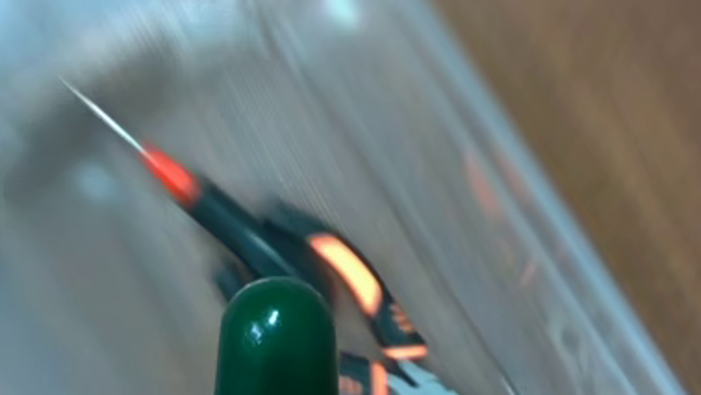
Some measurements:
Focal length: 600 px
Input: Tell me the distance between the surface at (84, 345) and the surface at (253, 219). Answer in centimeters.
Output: 9.1 centimeters.
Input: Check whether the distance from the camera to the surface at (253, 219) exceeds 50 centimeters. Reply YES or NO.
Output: NO.
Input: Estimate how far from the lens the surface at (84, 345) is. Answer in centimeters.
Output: 24.5 centimeters.
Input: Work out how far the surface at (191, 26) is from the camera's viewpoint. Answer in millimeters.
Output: 278 millimeters.
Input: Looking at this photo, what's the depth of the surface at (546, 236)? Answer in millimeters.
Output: 292 millimeters.
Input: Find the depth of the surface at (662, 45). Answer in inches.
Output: 12.6 inches.
